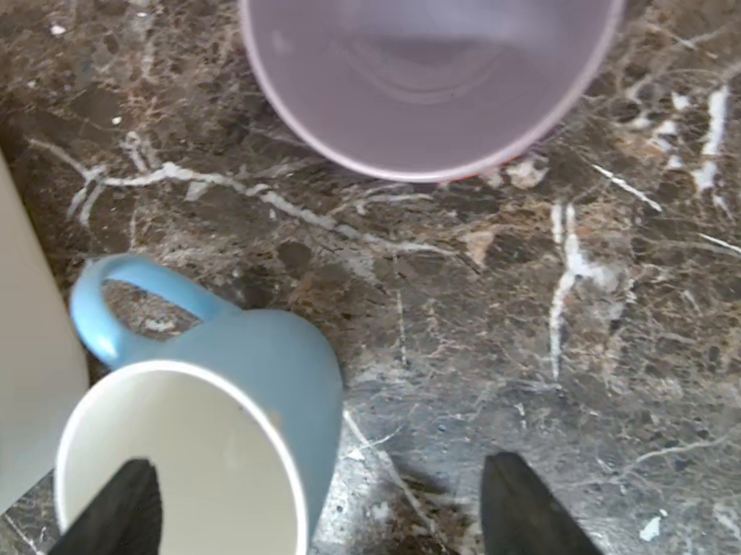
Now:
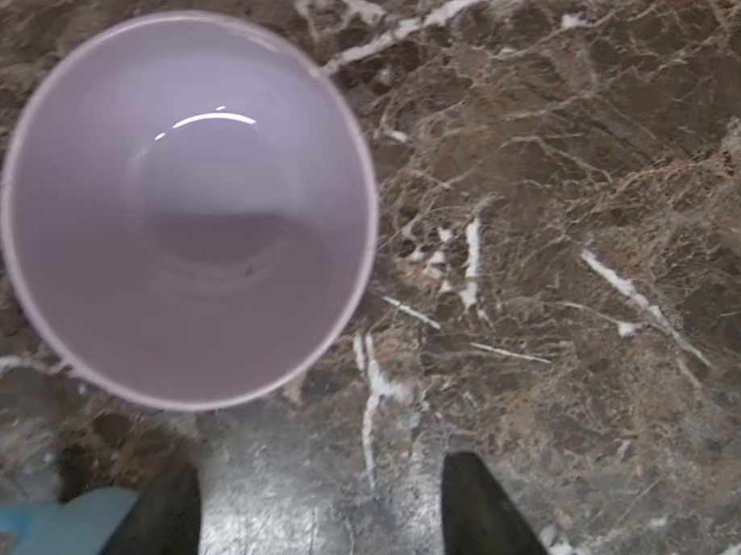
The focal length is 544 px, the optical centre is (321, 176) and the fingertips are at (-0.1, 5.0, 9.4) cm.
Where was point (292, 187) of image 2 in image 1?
[513, 5]
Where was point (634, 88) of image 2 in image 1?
out of view
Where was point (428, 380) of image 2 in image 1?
[638, 269]
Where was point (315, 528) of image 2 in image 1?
[483, 404]
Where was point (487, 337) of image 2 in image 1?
[723, 229]
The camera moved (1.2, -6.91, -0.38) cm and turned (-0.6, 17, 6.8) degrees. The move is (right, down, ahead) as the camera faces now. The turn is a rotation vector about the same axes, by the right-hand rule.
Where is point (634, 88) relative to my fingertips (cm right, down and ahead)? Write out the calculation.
Same point in image 1: out of view, so can't triangulate
Estimated depth ~ 25.5 cm
Right of the camera ~ 14.7 cm
Down from the camera ~ -3.9 cm
From the fingertips = (right, down, depth) - fingertips = (14.7, -3.9, 25.5) - (-0.1, 5.0, 9.4) = (14.8, -8.9, 16.1) cm
Would the fingertips close on that exact spot? no
